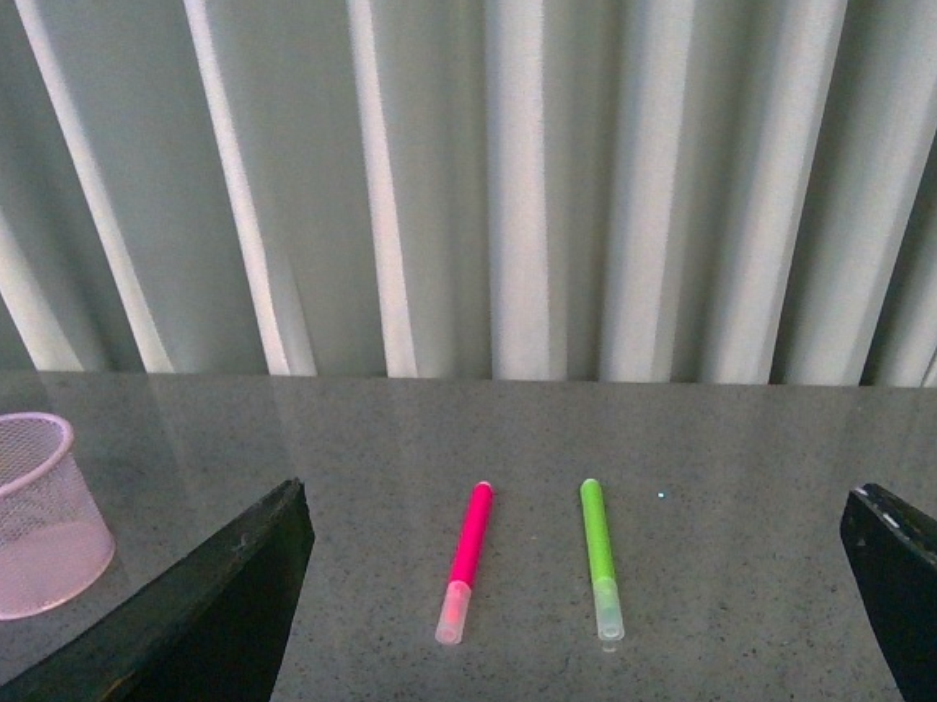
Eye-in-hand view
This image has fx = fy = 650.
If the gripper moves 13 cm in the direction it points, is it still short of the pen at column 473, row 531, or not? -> yes
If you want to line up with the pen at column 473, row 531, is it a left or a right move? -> left
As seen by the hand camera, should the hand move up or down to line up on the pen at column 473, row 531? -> down
